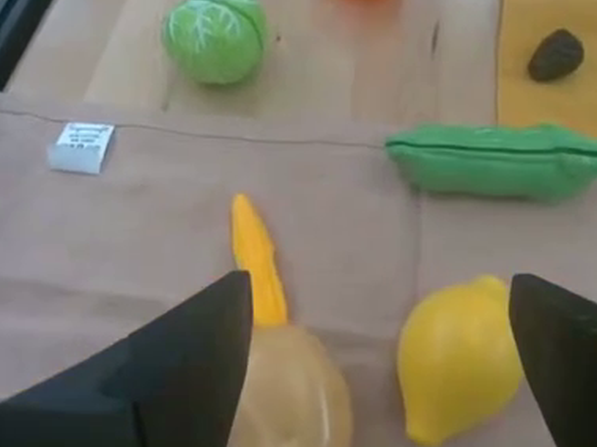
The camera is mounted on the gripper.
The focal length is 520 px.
What sign is the lemon's horizontal offset from centre if rightward counts as positive, negative or positive?
positive

Using a heat-style depth colormap where near is light and far is dark, would the dark berry or the lemon be the lighter patch? Answer the dark berry or the lemon.
the lemon

Once the image is turned upside down by a half-turn rotation, is the dark berry on the left or right of the lemon?
left

In pixel coordinates with the origin at the top-left and y increasing downward, which has the larger y value: the small white tag near (82, 148) or the lemon?
the lemon

Using the usual image convention with the origin at the top-left corner, which has a smaller row index: the tan potato or the small white tag near (82, 148)?
the small white tag

From the camera's view, which side of the gripper, right or left, is the same side the small white tag near (82, 148) is on?
left

